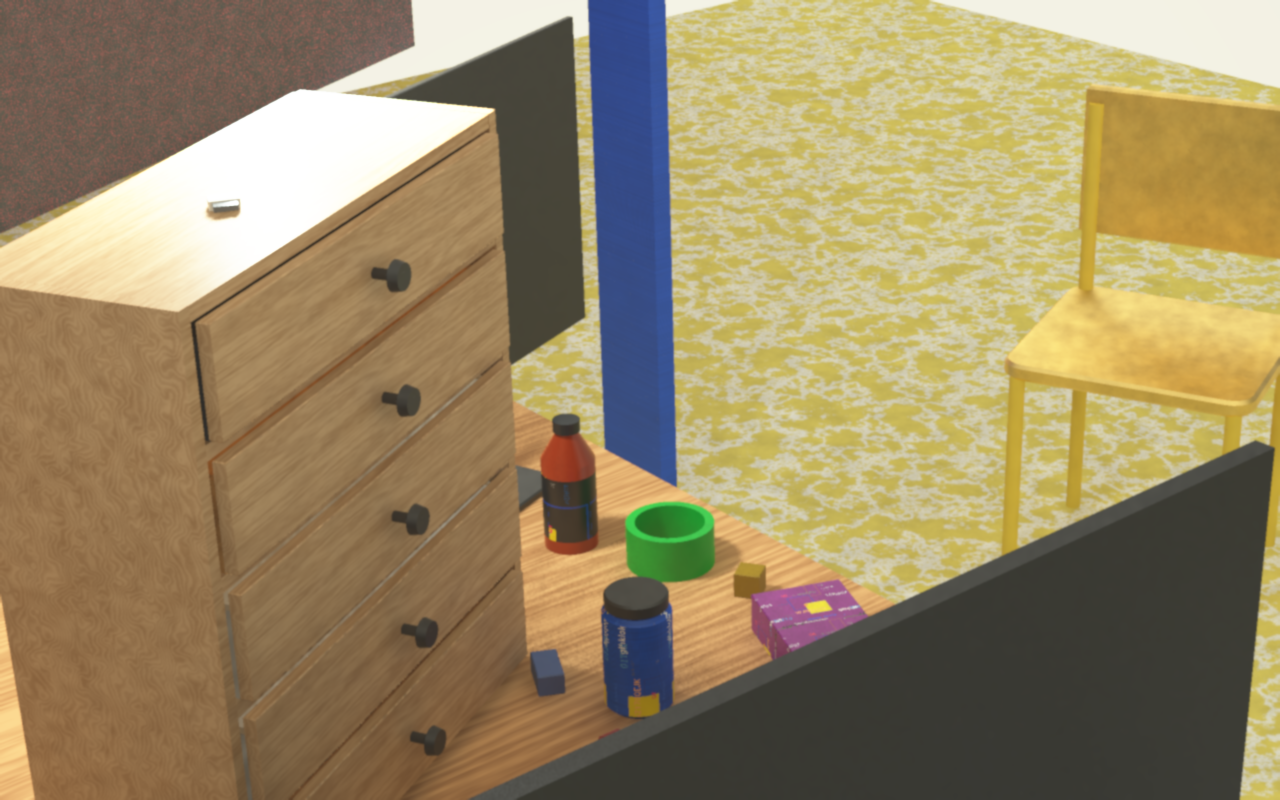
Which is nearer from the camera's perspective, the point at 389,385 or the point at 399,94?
the point at 389,385

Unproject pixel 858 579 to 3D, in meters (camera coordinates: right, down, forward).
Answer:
(0.406, 0.333, 4.132)

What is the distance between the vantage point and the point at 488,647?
211.8 cm

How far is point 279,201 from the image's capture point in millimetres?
1787

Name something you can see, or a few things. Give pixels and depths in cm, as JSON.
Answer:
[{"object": "jar", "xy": [637, 647], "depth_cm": 208.2}]

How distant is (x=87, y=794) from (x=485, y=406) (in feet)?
1.627

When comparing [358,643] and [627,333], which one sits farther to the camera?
[627,333]

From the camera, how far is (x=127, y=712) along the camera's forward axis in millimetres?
1755

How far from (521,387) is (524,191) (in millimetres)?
2437

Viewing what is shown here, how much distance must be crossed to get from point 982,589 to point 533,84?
105.6 cm

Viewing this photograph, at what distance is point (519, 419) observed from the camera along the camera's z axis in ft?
9.017

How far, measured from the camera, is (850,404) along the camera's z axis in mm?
4841

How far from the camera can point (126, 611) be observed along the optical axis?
67.39 inches

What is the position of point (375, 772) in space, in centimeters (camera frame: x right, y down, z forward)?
(-23.0, 32.4, 193.4)

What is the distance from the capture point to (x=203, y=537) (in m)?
1.650

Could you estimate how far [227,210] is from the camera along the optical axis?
1.762 meters

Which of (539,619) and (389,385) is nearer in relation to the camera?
(389,385)

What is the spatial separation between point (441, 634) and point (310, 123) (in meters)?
0.474
